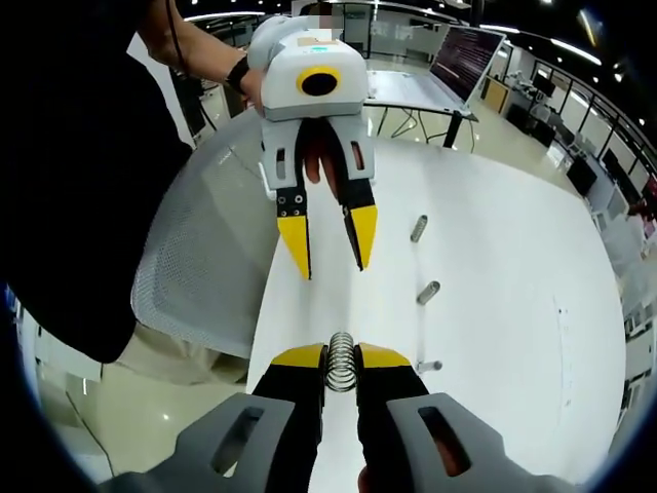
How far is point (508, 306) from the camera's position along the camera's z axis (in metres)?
0.281

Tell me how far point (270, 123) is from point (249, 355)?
28.3 centimetres

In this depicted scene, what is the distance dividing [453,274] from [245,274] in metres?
0.331

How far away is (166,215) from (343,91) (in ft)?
0.781

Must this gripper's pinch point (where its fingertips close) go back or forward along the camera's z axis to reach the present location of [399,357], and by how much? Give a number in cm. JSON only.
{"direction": "back", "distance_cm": 3.7}

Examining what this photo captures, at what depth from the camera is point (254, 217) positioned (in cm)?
36.3

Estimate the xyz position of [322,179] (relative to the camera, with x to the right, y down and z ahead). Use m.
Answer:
(-0.029, -0.149, 0.436)

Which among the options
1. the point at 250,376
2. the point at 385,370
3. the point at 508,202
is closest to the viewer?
the point at 385,370

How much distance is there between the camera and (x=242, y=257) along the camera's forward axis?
0.322m

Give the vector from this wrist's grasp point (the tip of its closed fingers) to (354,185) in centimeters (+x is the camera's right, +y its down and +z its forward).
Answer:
(0.9, -11.1, 3.2)

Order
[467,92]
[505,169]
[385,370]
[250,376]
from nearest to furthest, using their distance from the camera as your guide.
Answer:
[385,370], [250,376], [467,92], [505,169]

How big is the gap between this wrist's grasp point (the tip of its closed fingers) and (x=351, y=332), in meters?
0.158

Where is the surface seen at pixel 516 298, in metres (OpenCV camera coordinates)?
(0.326, 0.086, 0.287)

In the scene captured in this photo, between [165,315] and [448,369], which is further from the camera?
[448,369]

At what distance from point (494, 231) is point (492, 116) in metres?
4.456

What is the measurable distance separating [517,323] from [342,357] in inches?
13.80

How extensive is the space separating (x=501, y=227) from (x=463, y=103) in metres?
0.297

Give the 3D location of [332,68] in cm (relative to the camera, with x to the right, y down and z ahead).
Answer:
(-0.3, -11.0, 9.6)

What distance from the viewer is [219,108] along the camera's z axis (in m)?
2.715

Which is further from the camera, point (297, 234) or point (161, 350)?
point (161, 350)

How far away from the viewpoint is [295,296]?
30.3 centimetres

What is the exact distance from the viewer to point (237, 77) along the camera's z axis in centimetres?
17.0

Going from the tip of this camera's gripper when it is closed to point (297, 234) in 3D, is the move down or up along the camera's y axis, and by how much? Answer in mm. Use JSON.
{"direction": "up", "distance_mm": 73}

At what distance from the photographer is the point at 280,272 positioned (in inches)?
12.73

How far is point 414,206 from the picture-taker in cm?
39.4

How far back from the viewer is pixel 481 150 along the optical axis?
196.0 cm
